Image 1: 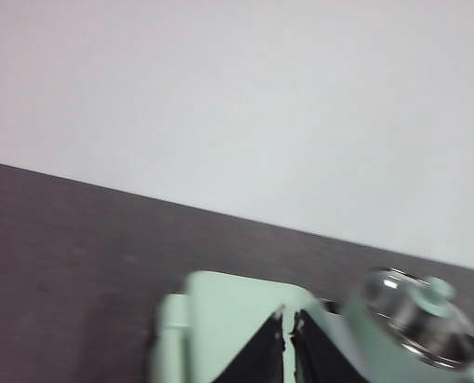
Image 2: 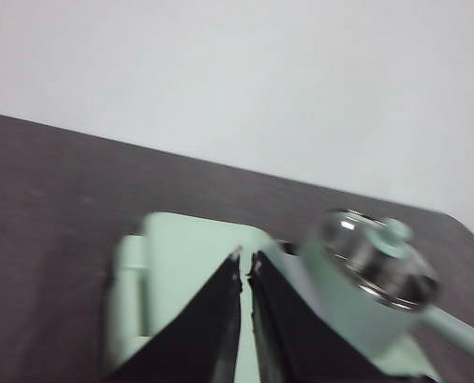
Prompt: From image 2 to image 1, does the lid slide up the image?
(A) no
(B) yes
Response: A

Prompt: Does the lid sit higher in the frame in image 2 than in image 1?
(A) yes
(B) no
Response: A

